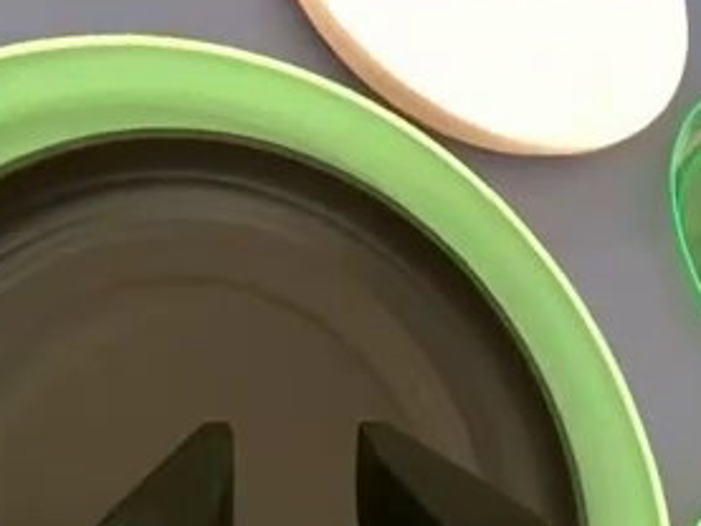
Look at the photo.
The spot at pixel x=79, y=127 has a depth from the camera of 20.9 cm.
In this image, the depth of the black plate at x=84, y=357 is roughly 20.4 cm.
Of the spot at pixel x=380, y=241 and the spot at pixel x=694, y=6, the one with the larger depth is the spot at pixel x=694, y=6.
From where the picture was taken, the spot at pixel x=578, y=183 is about 33.0 cm away.
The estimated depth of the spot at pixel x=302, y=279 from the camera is 24.1 cm.
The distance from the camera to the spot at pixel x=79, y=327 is 20.6 cm.
